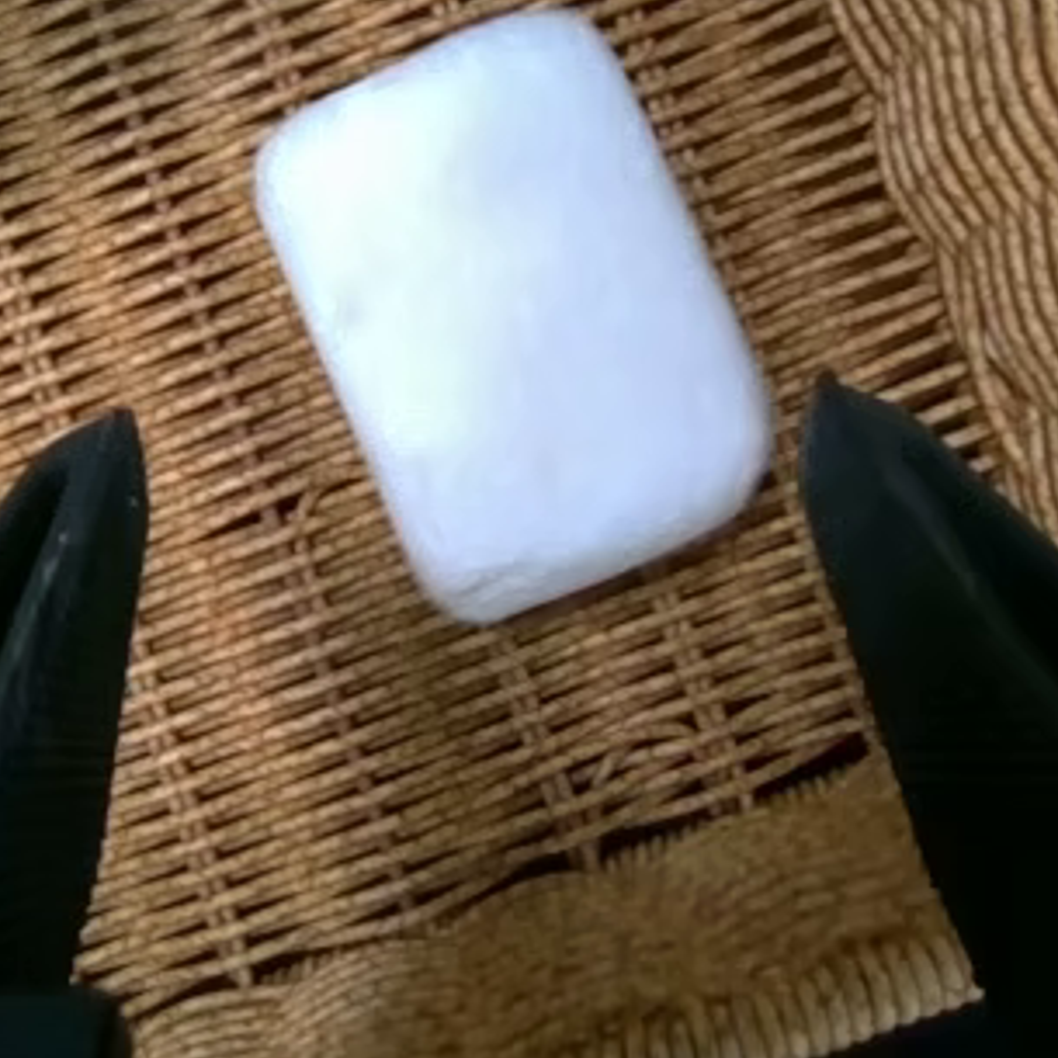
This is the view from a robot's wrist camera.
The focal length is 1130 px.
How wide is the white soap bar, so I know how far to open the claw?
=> Approximately 5.6 centimeters
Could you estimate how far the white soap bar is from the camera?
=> Approximately 15.8 centimeters
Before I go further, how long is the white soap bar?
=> Approximately 8.0 centimeters
